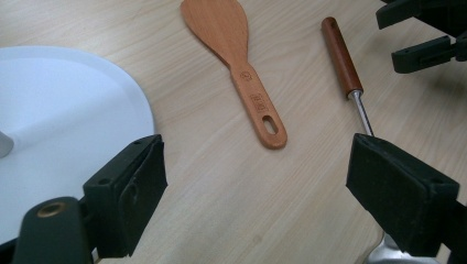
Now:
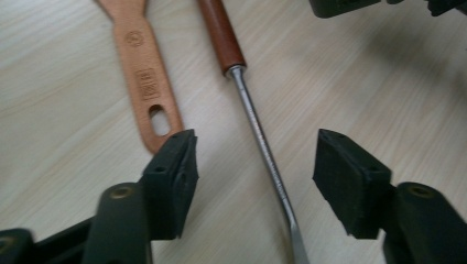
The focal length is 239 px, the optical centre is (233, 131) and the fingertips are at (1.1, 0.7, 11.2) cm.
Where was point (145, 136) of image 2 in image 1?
[263, 135]
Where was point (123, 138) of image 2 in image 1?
[246, 136]
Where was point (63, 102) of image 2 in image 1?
[204, 114]
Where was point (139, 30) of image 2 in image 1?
[247, 71]
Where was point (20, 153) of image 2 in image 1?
[183, 144]
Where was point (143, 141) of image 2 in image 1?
[259, 138]
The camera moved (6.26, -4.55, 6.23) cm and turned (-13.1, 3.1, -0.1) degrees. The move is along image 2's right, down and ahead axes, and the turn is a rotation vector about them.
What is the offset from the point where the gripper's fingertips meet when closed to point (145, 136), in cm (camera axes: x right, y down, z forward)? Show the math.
Match in image 1: (263, 135)
Lens distortion: small
Corrected for the turn = (263, 135) rotated by (13.1, -3.1, 0.1) degrees = (250, 80)
Parallax in x = 250 − 145 = 105 px
Pixels from centre = 250 − 233 = 17 px
Depth = (focal length × move right − pixels from centre × move ahead) ÷ parallax = (239 × 6.26 − 17 × 6.23) ÷ 105 = (1496.14 − 105.91) ÷ 105 = 1390.23 ÷ 105 = 13.2 cm
Right of the camera = (x − centre x) × depth ÷ focal length = (145 − 233) × 13.2 ÷ 239 = -4.9 cm
Down from the camera = (y − centre y) × depth ÷ focal length = (136 − 131) × 13.2 ÷ 239 = 0.3 cm
From the fingertips = (right, down, depth) − fingertips = (-4.9, 0.3, 13.2) − (1.1, 0.7, 11.2) = (-6.0, -0.4, 2.0) cm
Would closing now pinch that exact spot? no
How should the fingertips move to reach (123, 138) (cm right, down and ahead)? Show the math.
Match in image 1: (246, 136)
Lens distortion: small
Corrected for the turn = (246, 136) rotated by (13.1, -3.1, 0.1) degrees = (233, 81)
Parallax in x = 233 − 123 = 110 px
Pixels from centre = 233 − 233 = 0 px
Depth = (focal length × move right − pixels from centre × move ahead) ÷ parallax = (239 × 6.26 − 0 × 6.23) ÷ 110 = (1496.14 − 0) ÷ 110 = 1496.14 ÷ 110 = 13.6 cm
Right of the camera = (x − centre x) × depth ÷ focal length = (123 − 233) × 13.6 ÷ 239 = -6.3 cm
Down from the camera = (y − centre y) × depth ÷ focal length = (138 − 131) × 13.6 ÷ 239 = 0.4 cm
From the fingertips = (right, down, depth) − fingertips = (-6.3, 0.4, 13.6) − (1.1, 0.7, 11.2) = (-7.4, -0.3, 2.4) cm
Would closing now pinch that exact spot? no
